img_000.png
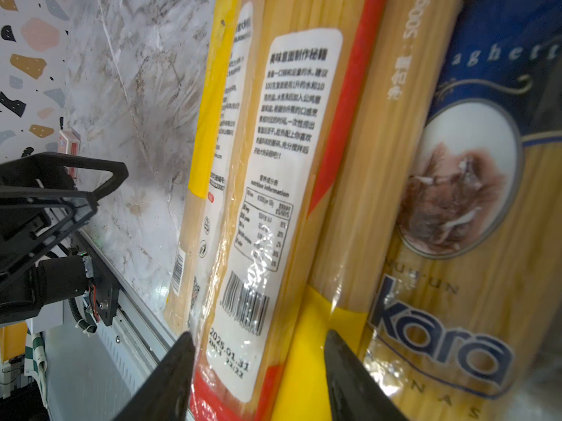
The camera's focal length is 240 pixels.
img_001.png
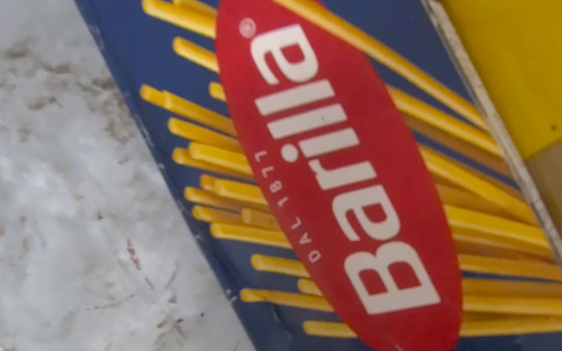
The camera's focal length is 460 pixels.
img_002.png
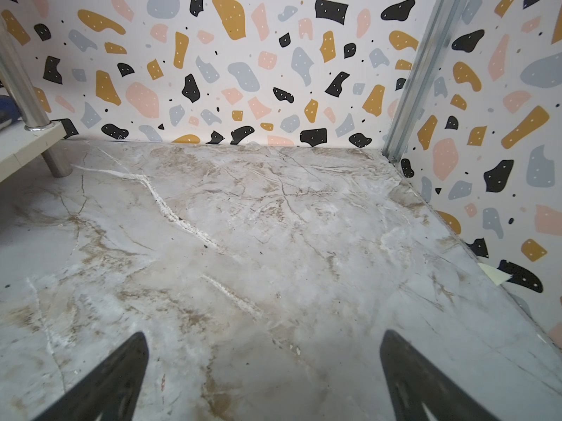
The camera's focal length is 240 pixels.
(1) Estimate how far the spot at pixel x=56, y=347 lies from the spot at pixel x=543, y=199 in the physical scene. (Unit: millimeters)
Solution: 485 mm
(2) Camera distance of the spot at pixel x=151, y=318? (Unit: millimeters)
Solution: 190 mm
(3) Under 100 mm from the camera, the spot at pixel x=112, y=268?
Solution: No
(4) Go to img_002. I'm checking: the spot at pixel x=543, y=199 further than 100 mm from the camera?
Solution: Yes
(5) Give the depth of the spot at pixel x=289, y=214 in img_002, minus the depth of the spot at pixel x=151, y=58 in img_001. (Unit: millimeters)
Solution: 198 mm
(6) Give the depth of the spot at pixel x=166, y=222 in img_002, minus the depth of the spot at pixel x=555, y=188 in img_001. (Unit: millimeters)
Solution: 181 mm
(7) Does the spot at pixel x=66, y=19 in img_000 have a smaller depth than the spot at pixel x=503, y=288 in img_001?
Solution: No
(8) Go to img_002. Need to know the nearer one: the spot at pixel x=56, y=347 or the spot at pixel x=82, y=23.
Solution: The spot at pixel x=56, y=347
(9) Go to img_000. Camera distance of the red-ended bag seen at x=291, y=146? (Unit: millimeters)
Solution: 98 mm
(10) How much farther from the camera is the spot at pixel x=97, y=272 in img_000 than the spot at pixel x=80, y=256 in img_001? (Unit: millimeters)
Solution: 186 mm
